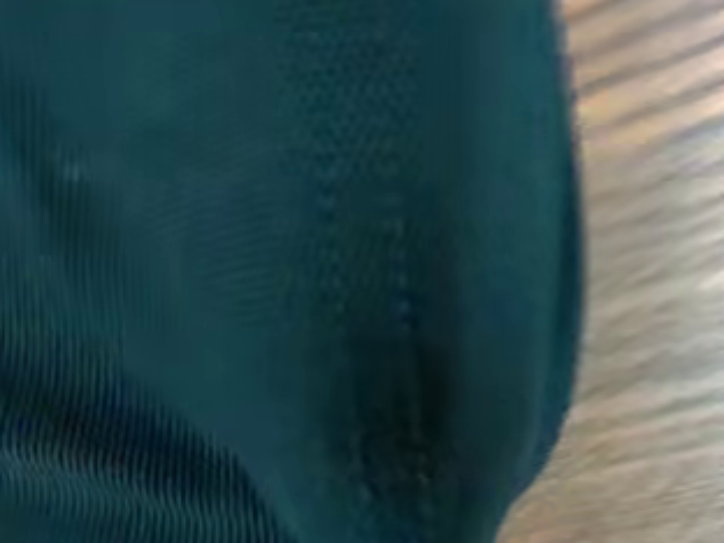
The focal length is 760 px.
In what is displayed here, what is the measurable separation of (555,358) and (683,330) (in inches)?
0.60

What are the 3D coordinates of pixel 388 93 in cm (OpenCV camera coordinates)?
(0.3, -2.0, 8.5)

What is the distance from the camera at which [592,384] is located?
8.9 cm

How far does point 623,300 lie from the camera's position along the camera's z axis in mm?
86

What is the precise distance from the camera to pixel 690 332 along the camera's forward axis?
85 millimetres

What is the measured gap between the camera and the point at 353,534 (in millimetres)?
91

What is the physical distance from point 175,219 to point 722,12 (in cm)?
6.7

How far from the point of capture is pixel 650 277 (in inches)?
3.34

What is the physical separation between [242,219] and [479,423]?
38 mm

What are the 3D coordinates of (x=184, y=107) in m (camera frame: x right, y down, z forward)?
(-0.021, -0.019, 0.091)

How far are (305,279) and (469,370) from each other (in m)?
0.022

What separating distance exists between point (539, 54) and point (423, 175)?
18 mm

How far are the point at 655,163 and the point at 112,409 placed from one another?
2.95 inches

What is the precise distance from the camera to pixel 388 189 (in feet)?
0.283

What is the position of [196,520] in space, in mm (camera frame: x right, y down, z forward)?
(-22, 34, 103)

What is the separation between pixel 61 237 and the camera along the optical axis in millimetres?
97

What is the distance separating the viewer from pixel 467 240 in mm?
86

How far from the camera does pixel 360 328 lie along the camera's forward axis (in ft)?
0.296
